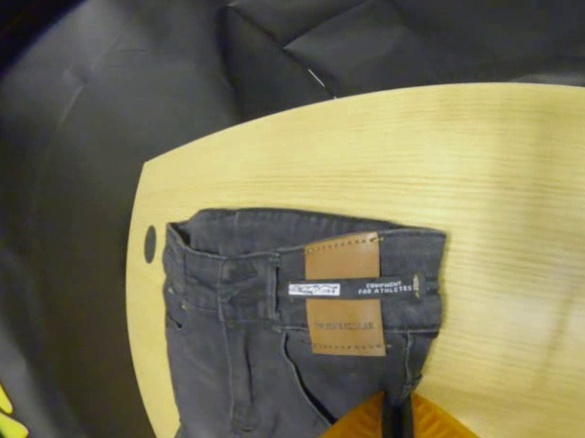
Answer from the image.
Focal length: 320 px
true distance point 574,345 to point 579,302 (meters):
0.02
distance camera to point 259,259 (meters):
0.20
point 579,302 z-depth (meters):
0.08
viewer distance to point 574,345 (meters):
0.08
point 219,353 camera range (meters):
0.23
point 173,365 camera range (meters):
0.31
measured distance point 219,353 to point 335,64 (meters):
0.75
